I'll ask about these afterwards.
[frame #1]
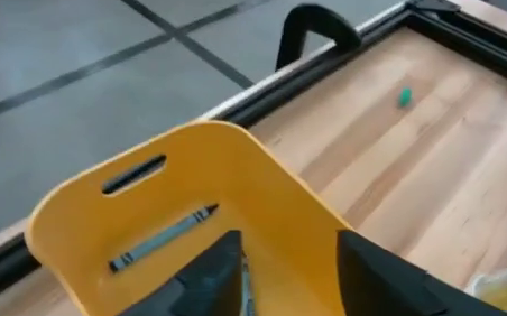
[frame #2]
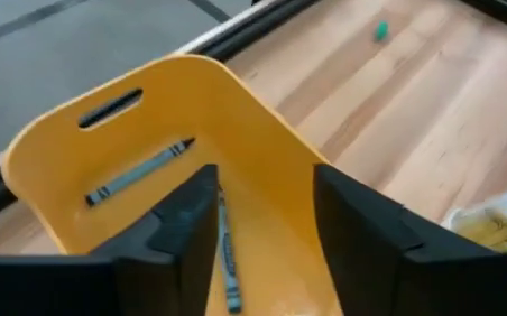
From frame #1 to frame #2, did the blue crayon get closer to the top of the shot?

Yes

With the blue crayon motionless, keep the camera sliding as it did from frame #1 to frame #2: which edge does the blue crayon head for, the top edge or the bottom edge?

The top edge

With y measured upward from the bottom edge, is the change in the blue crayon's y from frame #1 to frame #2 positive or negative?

Positive

